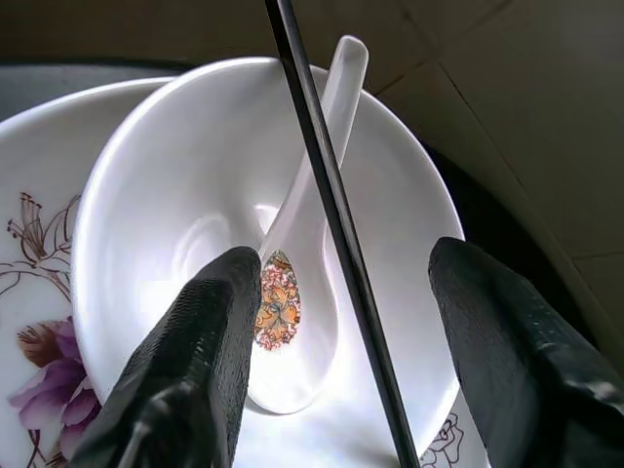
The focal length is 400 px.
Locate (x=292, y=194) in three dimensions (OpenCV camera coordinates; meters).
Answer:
(-0.007, -0.013, 0.143)

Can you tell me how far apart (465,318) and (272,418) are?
3.45 inches

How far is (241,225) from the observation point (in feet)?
0.501

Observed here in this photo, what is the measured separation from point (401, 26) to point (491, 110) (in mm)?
83

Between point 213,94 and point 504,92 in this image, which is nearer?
point 213,94

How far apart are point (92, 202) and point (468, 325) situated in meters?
0.083

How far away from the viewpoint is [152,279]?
12.0cm

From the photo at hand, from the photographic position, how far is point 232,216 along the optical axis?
15.0 centimetres

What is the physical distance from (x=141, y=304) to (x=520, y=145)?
26.5cm

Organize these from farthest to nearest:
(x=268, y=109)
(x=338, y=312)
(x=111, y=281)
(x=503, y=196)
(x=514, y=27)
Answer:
(x=503, y=196), (x=514, y=27), (x=338, y=312), (x=268, y=109), (x=111, y=281)

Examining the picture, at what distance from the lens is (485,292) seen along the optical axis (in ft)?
0.244

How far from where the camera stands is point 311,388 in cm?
15.4

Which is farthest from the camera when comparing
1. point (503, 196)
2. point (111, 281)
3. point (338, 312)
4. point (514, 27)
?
point (503, 196)

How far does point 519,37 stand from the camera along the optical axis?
0.744 feet

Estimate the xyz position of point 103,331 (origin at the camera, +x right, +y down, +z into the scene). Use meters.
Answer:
(-0.045, 0.022, 0.085)

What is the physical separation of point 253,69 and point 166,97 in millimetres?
30

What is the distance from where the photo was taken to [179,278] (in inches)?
5.18

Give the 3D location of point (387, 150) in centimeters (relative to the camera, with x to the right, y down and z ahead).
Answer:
(3.0, -3.2, 15.9)

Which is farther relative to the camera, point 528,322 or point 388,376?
point 388,376

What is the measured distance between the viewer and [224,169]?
0.138m

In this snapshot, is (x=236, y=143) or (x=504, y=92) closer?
(x=236, y=143)

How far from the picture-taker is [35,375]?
117mm

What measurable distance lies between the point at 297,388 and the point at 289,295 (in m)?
0.035
